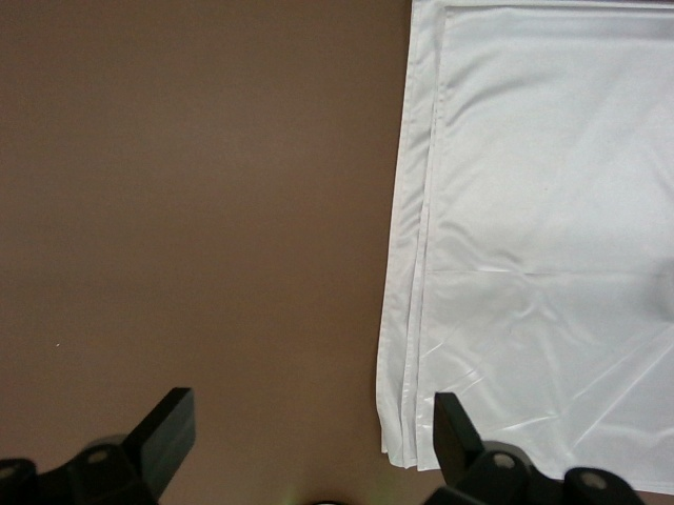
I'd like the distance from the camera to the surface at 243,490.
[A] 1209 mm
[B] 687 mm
[B]
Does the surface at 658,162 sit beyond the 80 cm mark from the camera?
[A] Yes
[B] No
[B]
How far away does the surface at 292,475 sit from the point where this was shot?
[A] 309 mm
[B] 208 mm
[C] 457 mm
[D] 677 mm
[D]
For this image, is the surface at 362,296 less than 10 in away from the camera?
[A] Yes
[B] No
[B]
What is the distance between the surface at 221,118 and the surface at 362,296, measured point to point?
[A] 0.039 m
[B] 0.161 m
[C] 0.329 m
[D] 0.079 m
[C]
